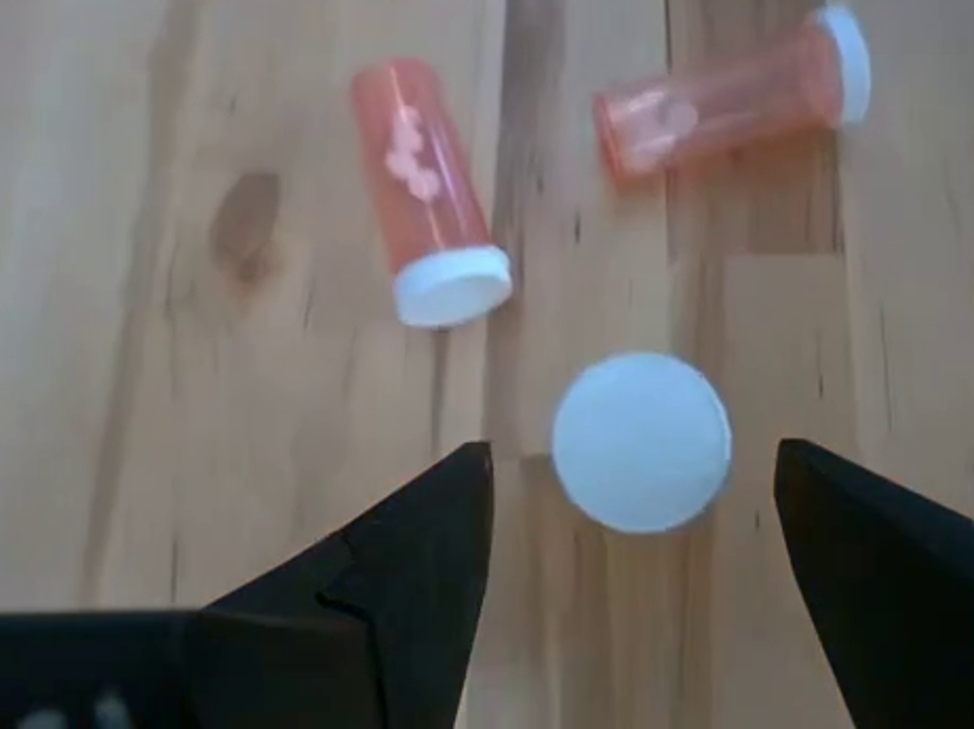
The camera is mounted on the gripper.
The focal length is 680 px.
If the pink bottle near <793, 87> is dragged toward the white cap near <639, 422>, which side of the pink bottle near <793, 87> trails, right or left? right
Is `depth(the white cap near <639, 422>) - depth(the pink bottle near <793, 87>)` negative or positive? negative
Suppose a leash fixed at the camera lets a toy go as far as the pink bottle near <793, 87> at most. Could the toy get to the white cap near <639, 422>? yes
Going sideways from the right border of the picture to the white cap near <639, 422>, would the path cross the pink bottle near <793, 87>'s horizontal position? yes
